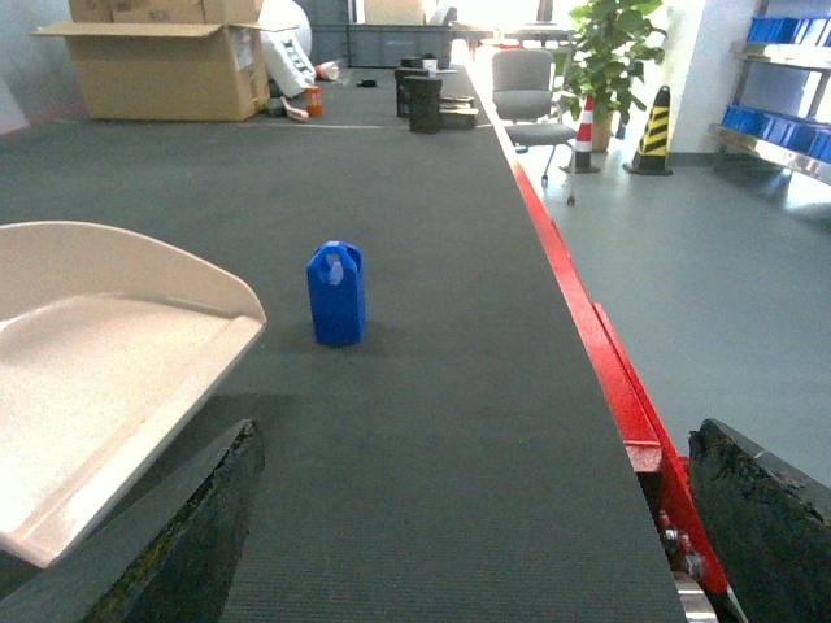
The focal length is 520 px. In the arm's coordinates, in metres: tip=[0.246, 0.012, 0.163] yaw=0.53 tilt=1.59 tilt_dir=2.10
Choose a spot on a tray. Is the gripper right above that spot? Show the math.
Tray: pixel (105, 377)
Going straight down, the gripper lands: below the image
Error right in the image ≈ -0.225 m
Error up in the image ≈ 0.207 m
Image right, in the arm's axes = (cos(yaw), sin(yaw)) = (cos(0.53), sin(0.53)) = (0.863, 0.506)
Image up, in the arm's axes = (-sin(yaw), cos(yaw)) = (-0.506, 0.863)
Move = error right × image right + error up × image up = -0.225 × (0.863, 0.506) + 0.207 × (-0.506, 0.863) = (-0.299, 0.065) m
Target = tip + move = (0.246, 0.012) + (-0.299, 0.065) = (-0.053, 0.077) m
Distance to move = √((-0.299)² + 0.065²) = 0.306 m
Lined up (within 0.02 m)? 0.306 ≥ 0.02, so no
